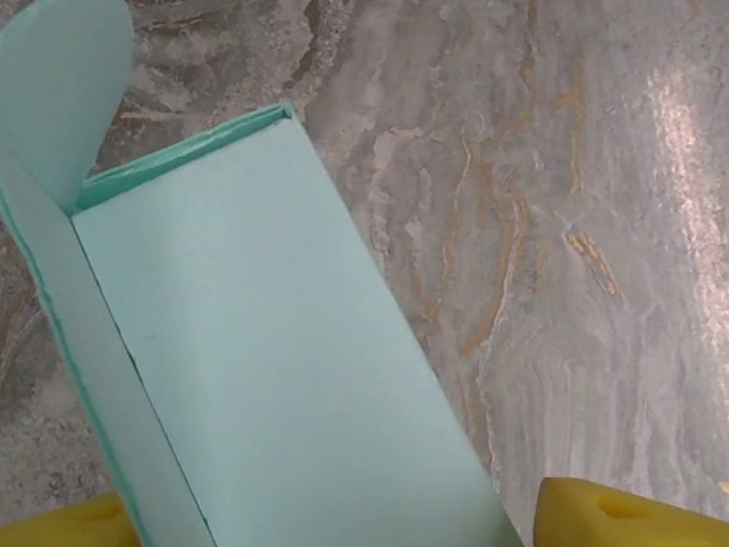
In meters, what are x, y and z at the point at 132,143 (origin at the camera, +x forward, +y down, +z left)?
(0.209, -0.044, 0.079)

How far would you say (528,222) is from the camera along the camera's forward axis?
0.649ft

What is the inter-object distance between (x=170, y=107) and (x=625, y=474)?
0.614 ft

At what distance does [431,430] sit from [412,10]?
165 mm

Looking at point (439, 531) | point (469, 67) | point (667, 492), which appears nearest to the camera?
point (439, 531)

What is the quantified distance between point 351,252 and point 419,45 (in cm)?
13.9

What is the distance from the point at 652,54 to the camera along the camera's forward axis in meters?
0.20

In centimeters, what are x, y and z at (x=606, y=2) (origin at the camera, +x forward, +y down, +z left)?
(20.5, -8.9, -7.9)

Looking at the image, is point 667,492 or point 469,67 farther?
point 469,67

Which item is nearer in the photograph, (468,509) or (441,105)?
(468,509)

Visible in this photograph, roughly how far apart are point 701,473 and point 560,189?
95mm

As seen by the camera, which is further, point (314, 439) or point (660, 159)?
point (660, 159)

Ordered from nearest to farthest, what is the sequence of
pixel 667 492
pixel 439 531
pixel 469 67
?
pixel 439 531, pixel 667 492, pixel 469 67

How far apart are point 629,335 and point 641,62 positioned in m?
0.09

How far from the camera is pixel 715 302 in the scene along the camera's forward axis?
191 millimetres

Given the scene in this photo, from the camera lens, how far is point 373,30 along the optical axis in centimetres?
20.9

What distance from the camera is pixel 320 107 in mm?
207

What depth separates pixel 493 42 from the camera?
0.21 metres

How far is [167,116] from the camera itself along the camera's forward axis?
0.21 m

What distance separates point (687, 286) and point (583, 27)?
89 mm

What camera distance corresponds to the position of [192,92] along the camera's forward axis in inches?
8.28

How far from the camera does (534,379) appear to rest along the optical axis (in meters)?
0.19

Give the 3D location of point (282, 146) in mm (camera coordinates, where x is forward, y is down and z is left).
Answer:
(94, -19, 12)
